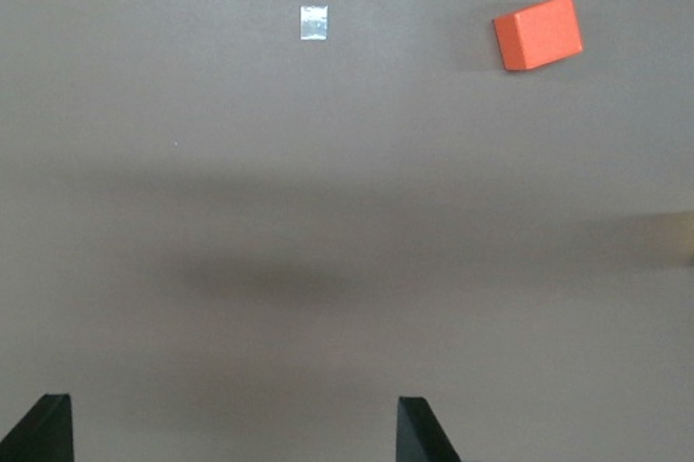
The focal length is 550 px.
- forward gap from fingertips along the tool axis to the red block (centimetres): 31.3
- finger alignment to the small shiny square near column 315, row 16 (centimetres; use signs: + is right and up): [5.0, 19.9]
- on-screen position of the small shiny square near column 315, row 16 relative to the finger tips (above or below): above
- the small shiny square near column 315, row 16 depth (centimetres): 50.3
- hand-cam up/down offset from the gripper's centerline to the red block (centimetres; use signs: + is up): 17.3
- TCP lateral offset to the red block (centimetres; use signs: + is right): 23.4
